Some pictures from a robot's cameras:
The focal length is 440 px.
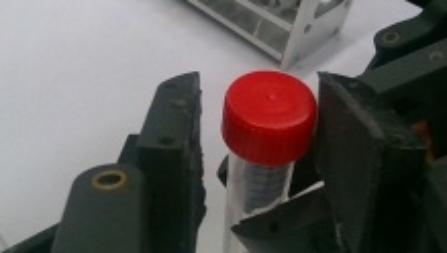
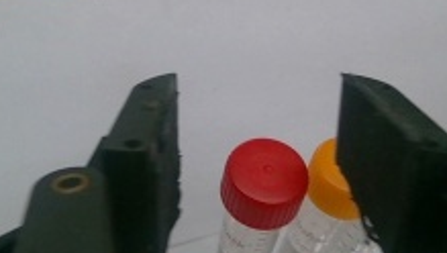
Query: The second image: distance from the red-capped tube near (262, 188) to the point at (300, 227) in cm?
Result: 3.6 cm
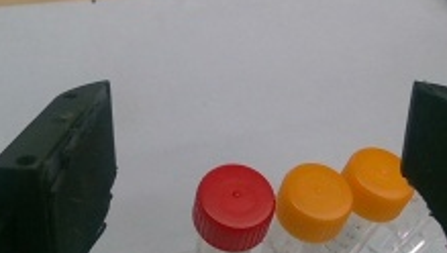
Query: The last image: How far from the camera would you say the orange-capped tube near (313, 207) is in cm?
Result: 12.4 cm
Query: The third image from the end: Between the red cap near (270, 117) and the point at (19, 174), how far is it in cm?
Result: 21.4 cm
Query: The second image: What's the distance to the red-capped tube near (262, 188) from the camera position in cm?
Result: 10.6 cm
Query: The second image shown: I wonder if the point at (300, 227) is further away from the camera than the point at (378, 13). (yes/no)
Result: no
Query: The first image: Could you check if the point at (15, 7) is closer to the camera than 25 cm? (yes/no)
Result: no
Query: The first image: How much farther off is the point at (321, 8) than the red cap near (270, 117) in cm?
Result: 25.8 cm
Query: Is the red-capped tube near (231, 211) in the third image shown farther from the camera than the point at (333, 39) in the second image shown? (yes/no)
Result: no
